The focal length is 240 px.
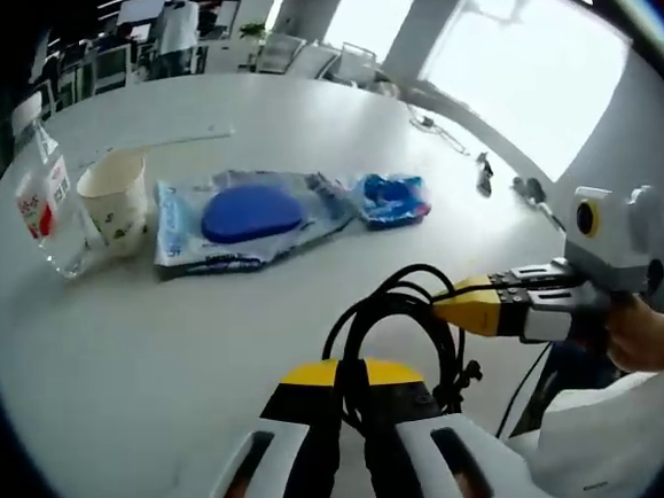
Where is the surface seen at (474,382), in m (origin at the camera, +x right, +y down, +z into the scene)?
(0.149, 0.141, 0.196)

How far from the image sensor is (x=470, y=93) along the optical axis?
165.6 cm

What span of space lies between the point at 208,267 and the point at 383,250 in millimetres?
192

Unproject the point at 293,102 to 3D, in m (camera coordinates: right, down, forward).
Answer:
(-0.107, -0.387, 0.556)

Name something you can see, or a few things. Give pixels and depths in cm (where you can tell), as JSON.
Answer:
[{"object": "small blue crinkled packet", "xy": [391, 196], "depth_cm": 33.9}, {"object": "clear plastic wrapper", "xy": [249, 212]}, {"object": "red label", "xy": [40, 201]}, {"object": "coiled black cable", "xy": [395, 324]}]

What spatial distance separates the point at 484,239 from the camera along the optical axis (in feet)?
1.300

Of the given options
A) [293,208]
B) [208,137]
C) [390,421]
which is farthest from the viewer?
[208,137]

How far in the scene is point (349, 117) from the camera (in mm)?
591

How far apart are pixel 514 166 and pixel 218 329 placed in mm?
2196

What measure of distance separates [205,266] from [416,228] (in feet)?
0.910

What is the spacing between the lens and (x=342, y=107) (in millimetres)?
648

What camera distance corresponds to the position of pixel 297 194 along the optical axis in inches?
11.52

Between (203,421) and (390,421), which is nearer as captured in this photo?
(390,421)

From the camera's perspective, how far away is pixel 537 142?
1.297m

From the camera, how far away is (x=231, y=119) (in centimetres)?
40.3

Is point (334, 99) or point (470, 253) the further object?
point (334, 99)

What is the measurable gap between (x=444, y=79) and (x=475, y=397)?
2.654 meters

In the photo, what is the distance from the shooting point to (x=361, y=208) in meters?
0.292
